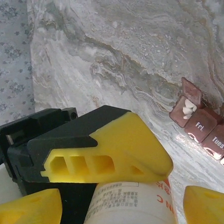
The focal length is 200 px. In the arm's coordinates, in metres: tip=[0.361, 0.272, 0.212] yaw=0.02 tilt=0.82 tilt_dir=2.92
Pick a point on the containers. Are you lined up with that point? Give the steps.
Containers: pixel (218, 139)
Going straight down, the gripper lands at: (122, 196)
Offset right in the picture ≈ -0.018 m (as if seen from straight overhead; perspective puts the point's pixel right of the landing spot)
Offset up in the picture ≈ -0.024 m (as if seen from straight overhead; perspective puts the point's pixel above the landing spot)
Picture right, in the arm's axes = (cos(yaw), sin(yaw)) = (cos(0.02), sin(0.02)) = (1.000, 0.020)
Picture up, in the arm's axes = (-sin(yaw), cos(yaw)) = (-0.020, 1.000)
Move = offset right × picture right + offset up × picture up = -0.018 × (1.000, 0.020) + (-0.024) × (-0.020, 1.000) = (-0.018, -0.024) m
Target = tip + move = (0.361, 0.272) + (-0.018, -0.024) = (0.343, 0.248) m
Length of the move = √((-0.018)² + (-0.024)²) = 0.030 m
Lined up (within 0.02 m)? 0.030 ≥ 0.02, so no
